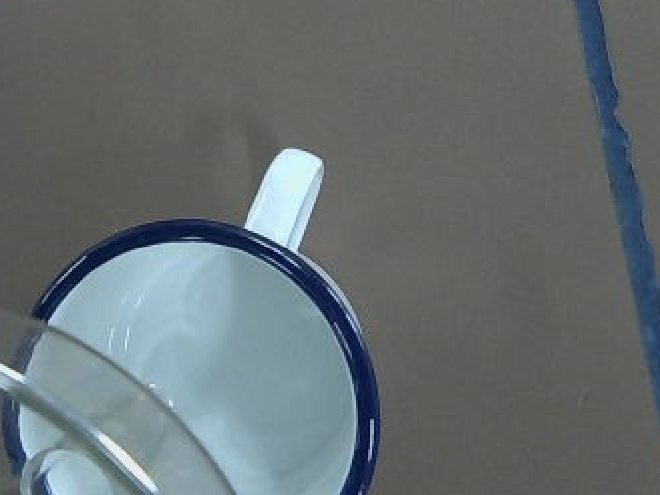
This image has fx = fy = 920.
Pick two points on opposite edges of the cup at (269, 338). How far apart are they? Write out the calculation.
Physical size ≈ 8.9 cm
Endpoints: (163, 221), (375, 455)
Apparent size = √((375 - 163)² + (455 - 221)²) = 316 px
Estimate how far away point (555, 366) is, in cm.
33.7
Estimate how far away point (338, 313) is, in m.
0.261
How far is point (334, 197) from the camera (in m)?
0.359
